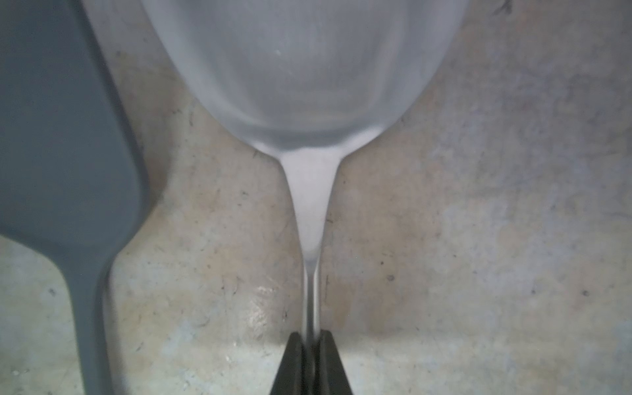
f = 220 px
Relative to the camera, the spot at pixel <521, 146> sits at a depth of 8.6 centimeters.
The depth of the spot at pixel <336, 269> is 9.6 centimeters.
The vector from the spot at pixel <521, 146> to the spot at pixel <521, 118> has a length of 1.0 centimeters.
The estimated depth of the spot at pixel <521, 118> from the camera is 8.4 centimeters.
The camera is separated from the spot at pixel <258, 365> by 10.5 centimeters.
